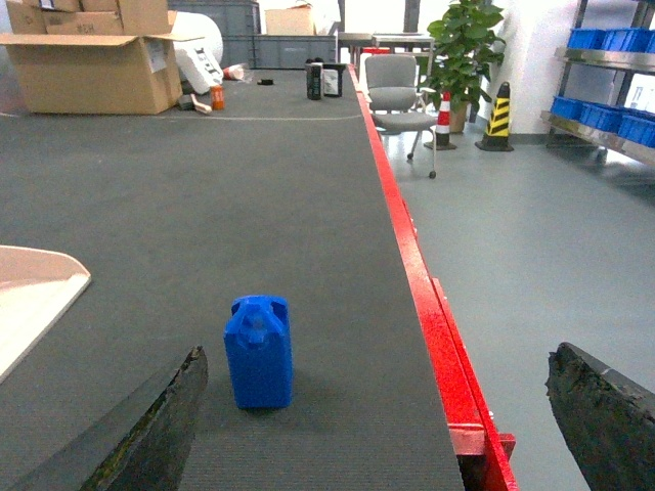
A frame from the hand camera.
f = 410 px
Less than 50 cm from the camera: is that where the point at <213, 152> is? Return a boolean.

false

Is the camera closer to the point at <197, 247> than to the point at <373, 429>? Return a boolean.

false

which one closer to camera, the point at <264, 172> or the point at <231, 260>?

point at <231, 260>

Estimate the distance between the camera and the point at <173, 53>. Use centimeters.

155.4

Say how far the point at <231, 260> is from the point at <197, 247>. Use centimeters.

7.4

